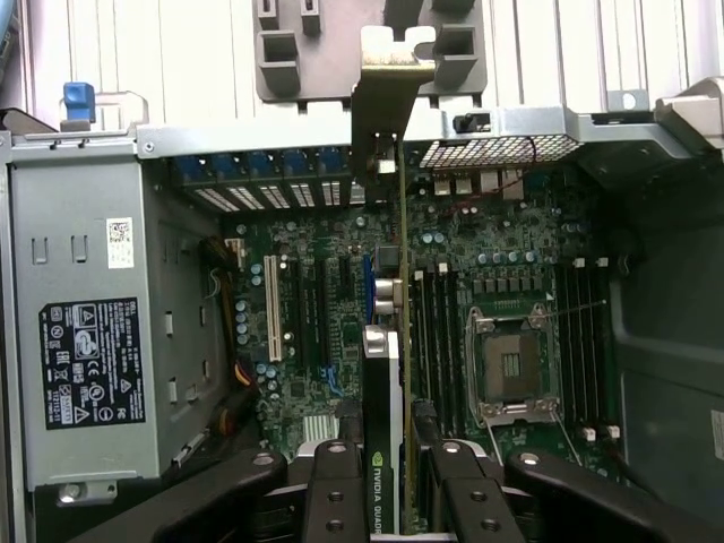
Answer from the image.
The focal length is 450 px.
Depth to the blue slot latches near (266,164), please. Give it in mm. -> 259
Find the depth of the bare CPU socket near (509,362). Give it in mm. -> 378
How far from the blue slot latches near (266,164) is the bare CPU socket near (509,362)? Give it in mm. -> 258
Tell me the distance between the camera and pixel (522,141). Give it in mm. -> 297
From pixel (273,328), how far is pixel (350,248)? Give it in mm. -> 92
Distance of pixel (462,111) from the lens? Give it in mm. -> 233
Camera-wise, pixel (273,328) or pixel (74,175), which is closer? -> pixel (74,175)
So how far is pixel (268,240) from pixel (522,141)? Give it in mm. -> 209
